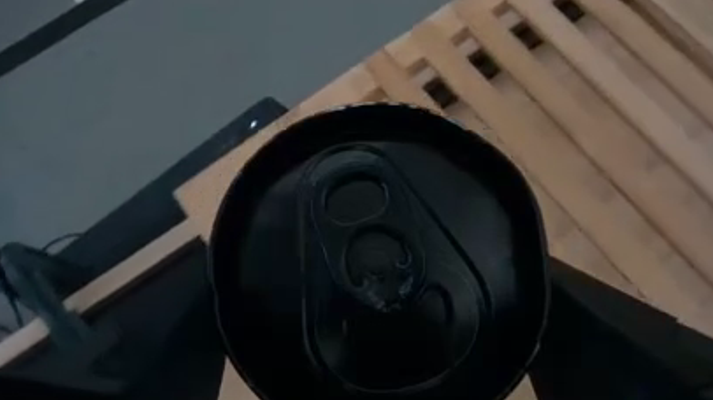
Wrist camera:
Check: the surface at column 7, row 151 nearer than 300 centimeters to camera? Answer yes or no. yes
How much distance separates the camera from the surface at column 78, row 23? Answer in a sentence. It's 148.1 centimeters away.
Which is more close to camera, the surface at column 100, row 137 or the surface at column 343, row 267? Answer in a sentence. It looks like the surface at column 343, row 267 is nearer.
